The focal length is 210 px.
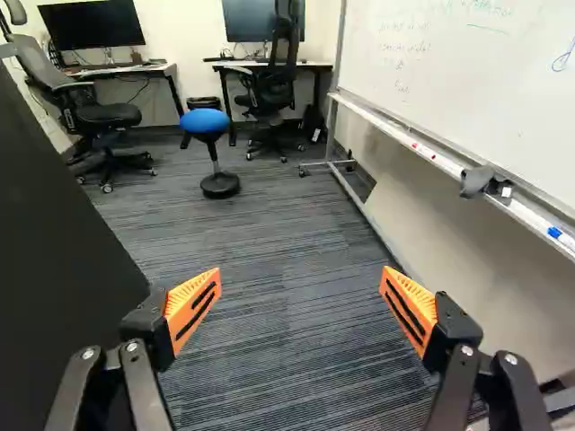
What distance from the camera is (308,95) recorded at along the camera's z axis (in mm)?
2856

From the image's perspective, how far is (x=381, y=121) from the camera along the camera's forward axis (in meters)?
1.084

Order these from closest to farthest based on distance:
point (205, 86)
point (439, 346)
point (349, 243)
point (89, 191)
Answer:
point (439, 346)
point (349, 243)
point (89, 191)
point (205, 86)

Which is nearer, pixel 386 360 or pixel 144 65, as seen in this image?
pixel 386 360

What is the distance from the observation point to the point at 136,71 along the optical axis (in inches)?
74.69

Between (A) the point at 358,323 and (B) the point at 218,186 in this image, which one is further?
(B) the point at 218,186

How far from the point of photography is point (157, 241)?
135.9 centimetres

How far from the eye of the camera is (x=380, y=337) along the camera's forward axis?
0.942 m

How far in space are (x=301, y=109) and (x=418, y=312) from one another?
328.8 cm

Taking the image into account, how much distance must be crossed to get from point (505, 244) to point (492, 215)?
11.1cm

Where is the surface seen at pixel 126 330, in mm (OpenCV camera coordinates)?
(-90, 56, 111)

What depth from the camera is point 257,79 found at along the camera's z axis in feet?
5.867

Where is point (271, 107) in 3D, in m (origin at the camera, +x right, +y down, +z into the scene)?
(-0.229, -1.124, 2.031)

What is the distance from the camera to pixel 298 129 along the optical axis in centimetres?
304.0

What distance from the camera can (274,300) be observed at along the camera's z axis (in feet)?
3.494

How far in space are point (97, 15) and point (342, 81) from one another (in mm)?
2387

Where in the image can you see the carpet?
(269, 233)

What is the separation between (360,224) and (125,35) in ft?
9.429
